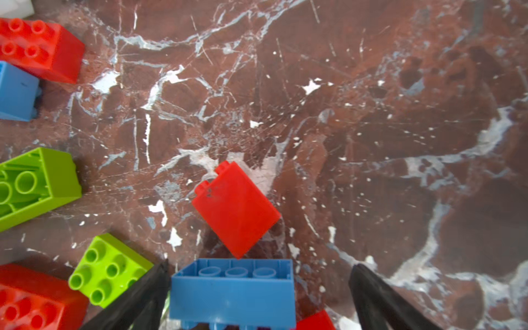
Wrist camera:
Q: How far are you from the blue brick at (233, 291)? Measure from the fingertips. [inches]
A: 0.5
